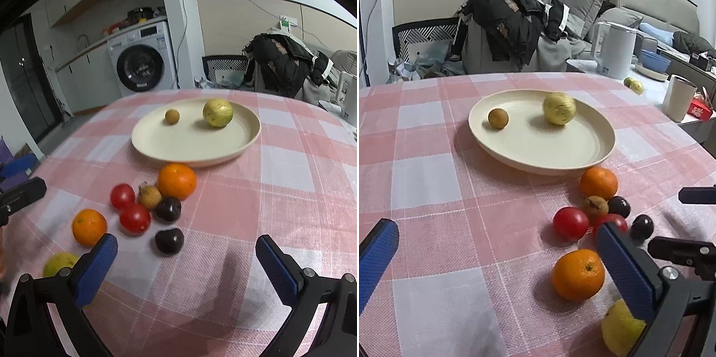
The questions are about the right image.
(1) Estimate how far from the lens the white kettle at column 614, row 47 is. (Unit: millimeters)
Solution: Around 1005 mm.
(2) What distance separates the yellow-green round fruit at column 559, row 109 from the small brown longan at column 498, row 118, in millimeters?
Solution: Best guess: 105 mm.
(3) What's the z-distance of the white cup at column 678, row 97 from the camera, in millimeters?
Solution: 763 mm.
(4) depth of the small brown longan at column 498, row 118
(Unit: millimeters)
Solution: 366 mm from the camera.
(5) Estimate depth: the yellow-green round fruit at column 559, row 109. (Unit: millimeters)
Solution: About 388 mm from the camera.
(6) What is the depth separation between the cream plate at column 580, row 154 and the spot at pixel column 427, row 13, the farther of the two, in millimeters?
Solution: That's about 1371 mm.
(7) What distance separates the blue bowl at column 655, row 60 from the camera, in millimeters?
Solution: The camera is 1208 mm from the blue bowl at column 655, row 60.
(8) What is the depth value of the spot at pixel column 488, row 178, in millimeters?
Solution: Looks like 301 mm.
